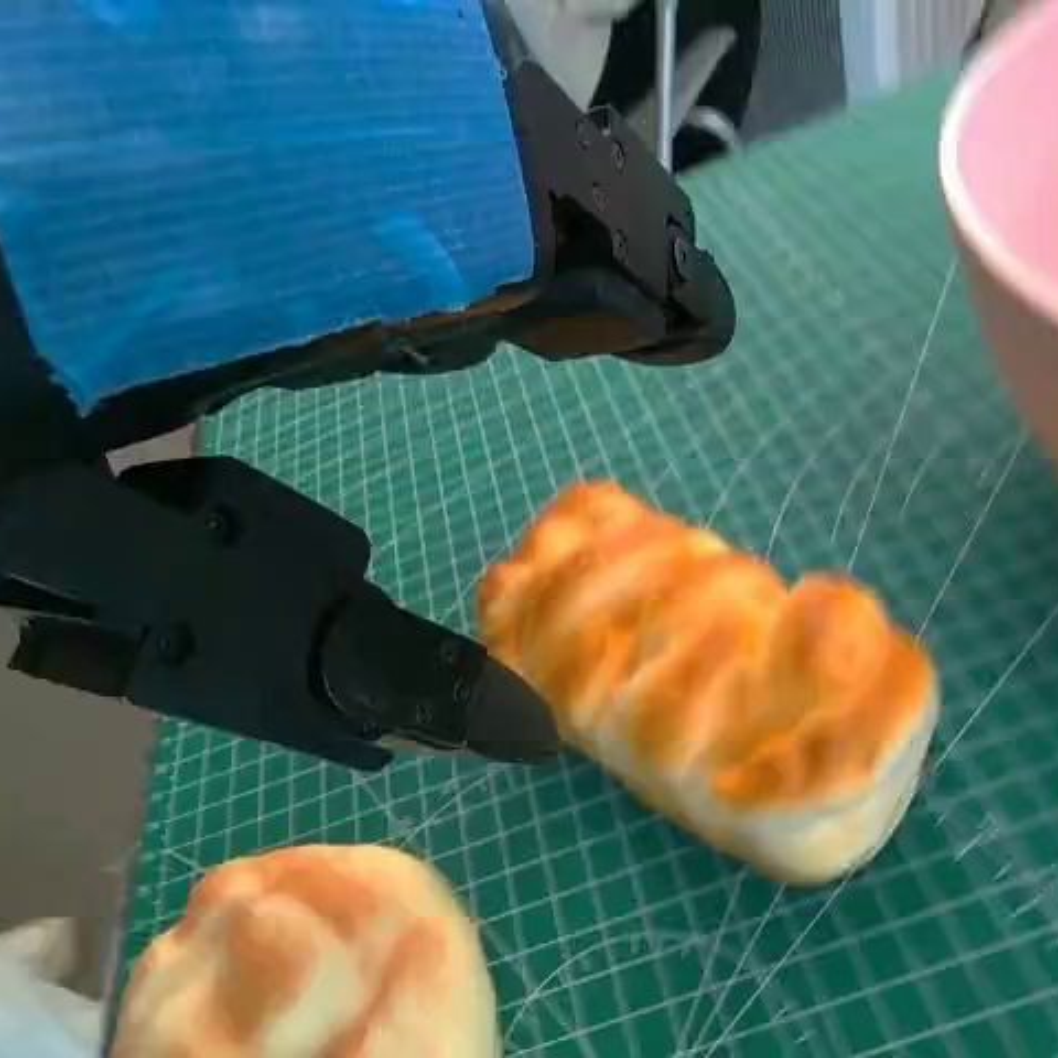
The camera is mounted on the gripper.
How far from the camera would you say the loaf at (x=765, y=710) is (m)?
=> About 0.171 m.
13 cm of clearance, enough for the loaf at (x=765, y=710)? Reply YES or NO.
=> YES.
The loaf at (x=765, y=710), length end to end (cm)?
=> About 10.1 cm.
